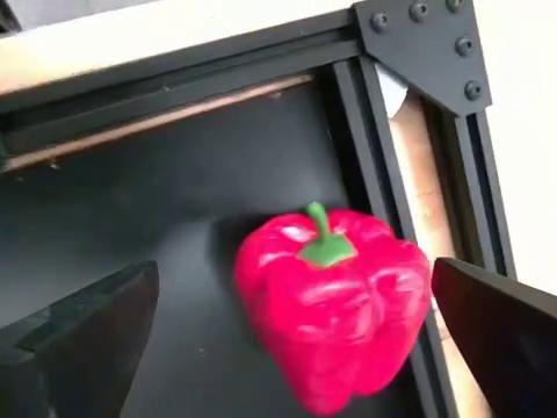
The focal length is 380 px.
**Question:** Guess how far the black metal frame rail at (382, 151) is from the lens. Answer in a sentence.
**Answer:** That's 18.2 cm.

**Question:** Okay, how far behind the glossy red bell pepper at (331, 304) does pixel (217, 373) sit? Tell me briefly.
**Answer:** Estimated 5.4 cm.

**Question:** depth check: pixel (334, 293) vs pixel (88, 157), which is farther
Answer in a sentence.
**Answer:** Pixel (88, 157) sits farther back.

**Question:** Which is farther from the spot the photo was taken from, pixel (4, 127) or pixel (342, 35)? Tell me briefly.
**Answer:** Looks like pixel (342, 35).

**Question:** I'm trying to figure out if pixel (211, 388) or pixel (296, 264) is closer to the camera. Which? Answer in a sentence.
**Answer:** It looks like pixel (296, 264) is nearer.

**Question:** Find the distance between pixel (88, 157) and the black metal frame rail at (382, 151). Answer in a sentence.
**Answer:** They're about 13.2 cm apart.

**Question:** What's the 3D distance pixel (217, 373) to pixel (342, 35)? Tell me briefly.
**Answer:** Straight line: 16.9 cm.

